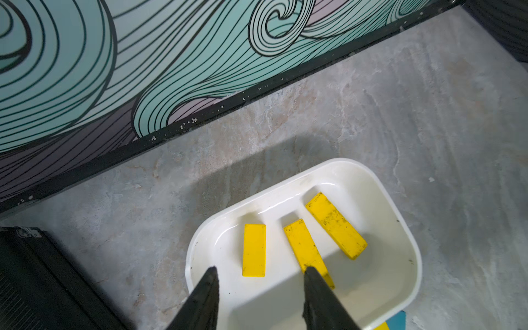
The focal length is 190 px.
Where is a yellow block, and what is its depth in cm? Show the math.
Pixel: (332, 221)
Opposite edges: (328, 233), (345, 218)
Apparent size = √((345 − 328)² + (233 − 218)²) = 23 px
Actual size ≈ 3.2 cm
Depth = focal length × actual size ÷ apparent size = 190 × 3.2 ÷ 23 = 26.4 cm
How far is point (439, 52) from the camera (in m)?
0.366
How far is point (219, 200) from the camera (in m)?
0.278
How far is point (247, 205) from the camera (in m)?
0.221
